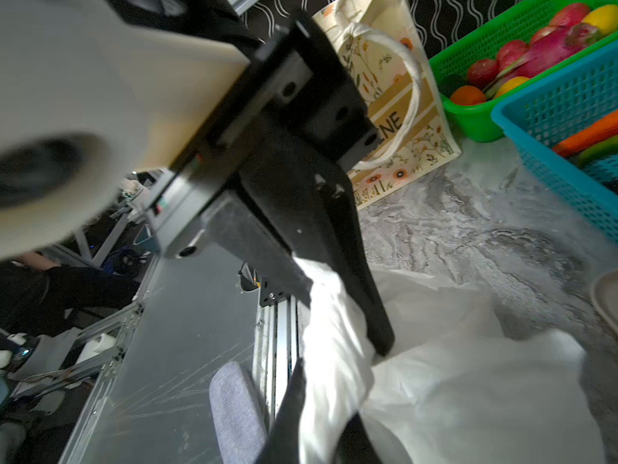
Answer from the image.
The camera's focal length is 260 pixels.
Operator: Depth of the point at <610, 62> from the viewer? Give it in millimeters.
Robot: Approximately 341 millimeters
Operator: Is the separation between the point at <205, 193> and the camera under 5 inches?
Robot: Yes
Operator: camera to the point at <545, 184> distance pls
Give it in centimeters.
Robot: Approximately 36.7 centimeters
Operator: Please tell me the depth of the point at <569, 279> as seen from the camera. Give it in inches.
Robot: Approximately 11.8 inches
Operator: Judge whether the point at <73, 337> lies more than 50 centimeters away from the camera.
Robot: Yes
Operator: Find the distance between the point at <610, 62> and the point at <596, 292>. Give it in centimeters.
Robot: Approximately 30.6 centimeters
